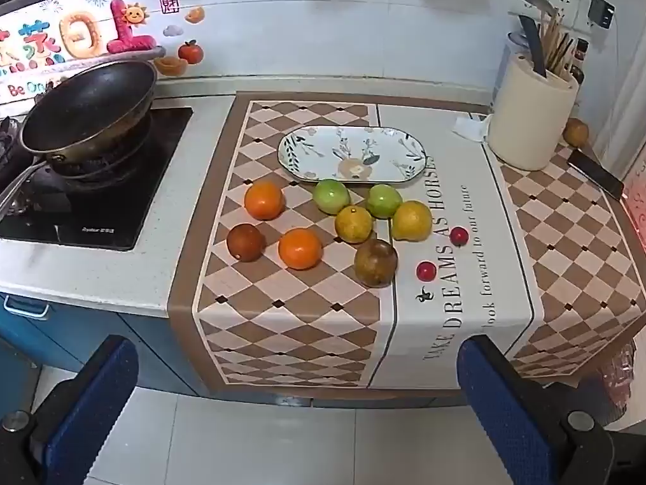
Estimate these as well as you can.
1. I'm curious how long the floral plate is.
[A] 47.6 cm
[B] 27.9 cm
B
2. Distance of the checkered cloth near column 273, row 324 from the lens?
[A] 114.3 cm
[B] 25.6 cm
[C] 12.1 cm
[D] 54.1 cm
D
3. Hey, which is nearer the camera, the green fruit near column 330, row 191 or the floral plate?
[A] the floral plate
[B] the green fruit
B
